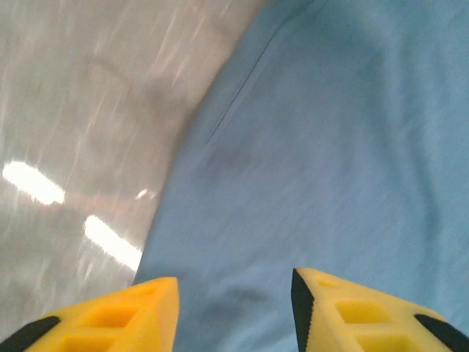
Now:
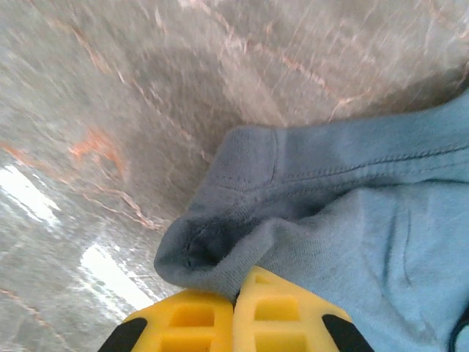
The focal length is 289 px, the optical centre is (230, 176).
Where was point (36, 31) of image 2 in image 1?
out of view
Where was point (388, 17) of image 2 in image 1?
out of view
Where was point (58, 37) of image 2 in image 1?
out of view
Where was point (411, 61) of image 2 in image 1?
out of view
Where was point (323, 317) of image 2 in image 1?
on the gripper
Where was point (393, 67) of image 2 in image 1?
out of view
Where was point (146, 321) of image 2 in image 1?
on the gripper
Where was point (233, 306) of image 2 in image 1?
on the gripper
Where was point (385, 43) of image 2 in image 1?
out of view
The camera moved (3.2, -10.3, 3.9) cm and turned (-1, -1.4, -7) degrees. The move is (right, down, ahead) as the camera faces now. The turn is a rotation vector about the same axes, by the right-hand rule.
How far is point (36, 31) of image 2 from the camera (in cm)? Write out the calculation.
Same point in image 1: out of view, so can't triangulate
Depth ≈ 8.3 cm
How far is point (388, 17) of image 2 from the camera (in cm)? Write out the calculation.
Same point in image 1: out of view, so can't triangulate
Depth ≈ 9.9 cm
